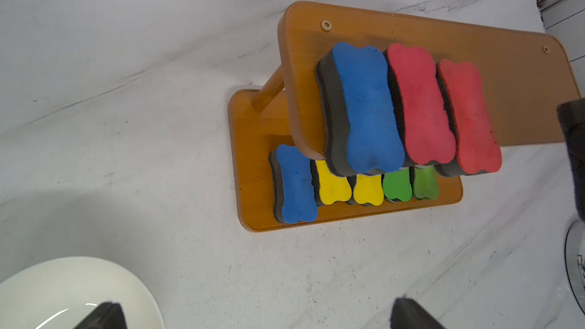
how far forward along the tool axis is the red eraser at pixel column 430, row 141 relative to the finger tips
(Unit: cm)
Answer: Approx. 9.3 cm
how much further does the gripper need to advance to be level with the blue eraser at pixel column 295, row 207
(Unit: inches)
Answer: Approx. 6.4 in
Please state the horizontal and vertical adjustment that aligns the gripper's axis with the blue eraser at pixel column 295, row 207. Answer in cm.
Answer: Right by 4.3 cm / down by 9.2 cm
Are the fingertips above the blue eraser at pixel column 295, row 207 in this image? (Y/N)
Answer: N
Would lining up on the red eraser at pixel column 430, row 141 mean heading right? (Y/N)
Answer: Y
